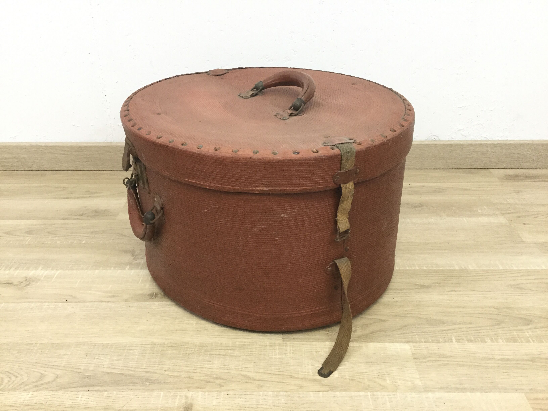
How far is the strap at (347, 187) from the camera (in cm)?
68.4
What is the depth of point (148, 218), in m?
0.79
